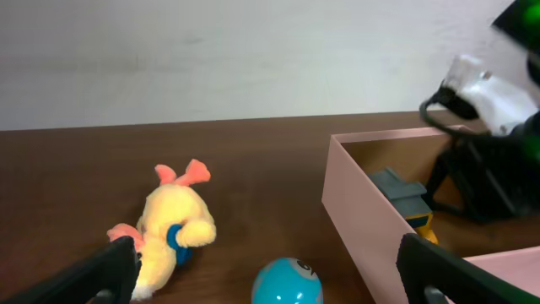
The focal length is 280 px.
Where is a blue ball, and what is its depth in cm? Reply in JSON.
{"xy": [288, 283], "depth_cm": 20.7}
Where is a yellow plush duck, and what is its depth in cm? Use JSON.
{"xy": [175, 225], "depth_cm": 26.7}
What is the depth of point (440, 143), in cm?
35.4
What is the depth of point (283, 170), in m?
0.450
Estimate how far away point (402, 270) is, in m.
0.093
